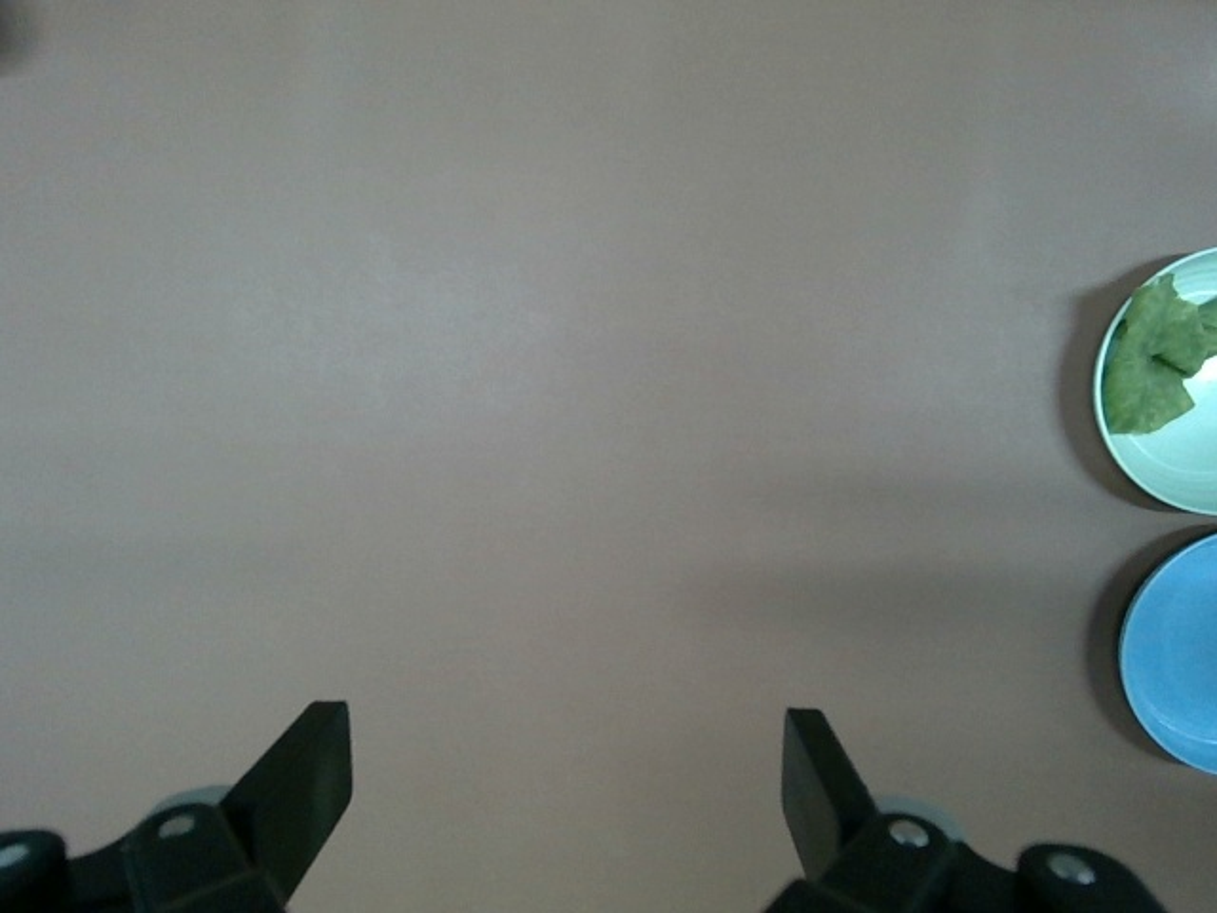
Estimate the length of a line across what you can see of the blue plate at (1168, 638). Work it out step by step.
Physical size ≈ 15.0 cm
Edges: (1168, 560), (1168, 750)
Size in pixels = 750 - 560 = 190 px
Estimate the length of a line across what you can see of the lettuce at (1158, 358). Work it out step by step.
Physical size ≈ 10.2 cm
Edges: (1126, 432), (1184, 301)
Size in pixels = √((1184 - 1126)² + (432 - 301)²) = 143 px
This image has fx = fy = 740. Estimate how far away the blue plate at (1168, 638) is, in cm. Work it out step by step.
Depth = focal length × physical size / size in pixels = 740 × 15.0 / 190 = 58.4 cm
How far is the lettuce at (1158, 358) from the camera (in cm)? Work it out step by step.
Depth = focal length × physical size / size in pixels = 740 × 10.2 / 143 = 52.8 cm
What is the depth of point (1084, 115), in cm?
54.6
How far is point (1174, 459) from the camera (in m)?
0.556
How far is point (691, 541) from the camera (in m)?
0.586
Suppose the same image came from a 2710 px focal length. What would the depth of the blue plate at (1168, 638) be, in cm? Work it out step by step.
Depth = focal length × physical size / size in pixels = 2710 × 15.0 / 190 = 213.9 cm
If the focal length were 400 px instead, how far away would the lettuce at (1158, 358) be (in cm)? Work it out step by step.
Depth = focal length × physical size / size in pixels = 400 × 10.2 / 143 = 28.5 cm
